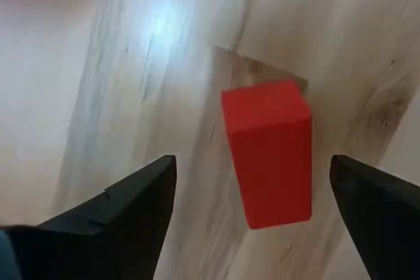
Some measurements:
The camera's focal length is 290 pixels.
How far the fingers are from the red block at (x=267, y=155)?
1.4 cm
